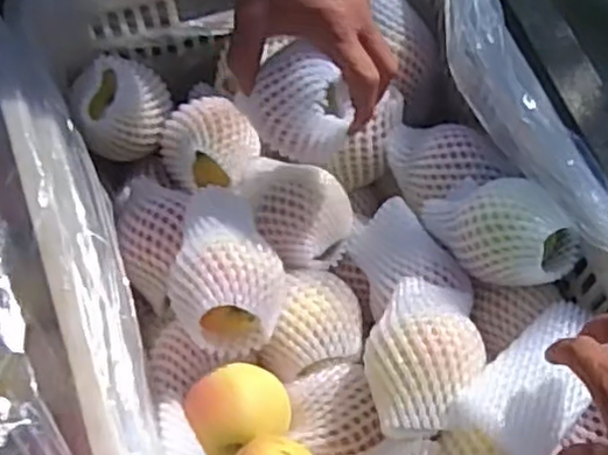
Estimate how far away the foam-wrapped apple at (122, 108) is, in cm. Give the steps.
Edges: (118, 55), (118, 162)
Real size ≈ 8.8 cm
Size in pixels = 162 − 55 = 107 px
Focal length ≈ 780 px
Distance from the camera = focal length × real size / size in pixels = 780 × 8.8 / 107 = 64.1 cm
